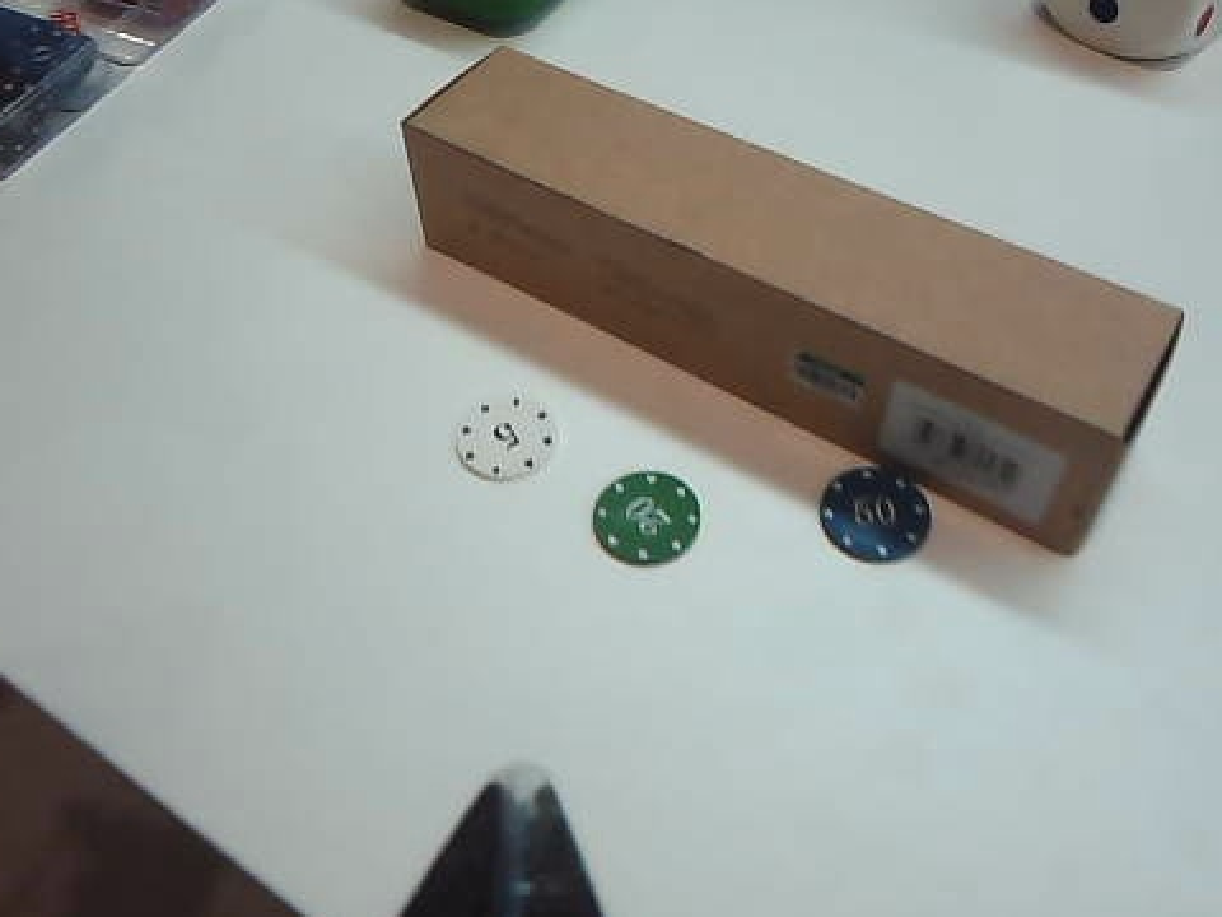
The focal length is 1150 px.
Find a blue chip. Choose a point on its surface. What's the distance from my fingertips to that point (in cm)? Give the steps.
Where the fingertips would meet: at (517, 789), depth ~ 9.6 cm
Blue chip: at (874, 515), depth ~ 41.2 cm
Ahead = object depth - fingertip depth = 41.2 - 9.6 = 31.6 cm
Right of the fingertips ~ 9.7 cm
Down from the fingertips ~ 2.6 cm
Distance = sqrt(ahead**2 + right**2 + down**2) = sqrt(31.6**2 + 9.7**2 + 2.6**2) = 33.2 cm
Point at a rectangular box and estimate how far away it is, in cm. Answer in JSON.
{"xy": [793, 286], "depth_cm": 39.7}
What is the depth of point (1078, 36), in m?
0.585
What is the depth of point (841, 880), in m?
0.336
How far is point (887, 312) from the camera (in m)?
0.388
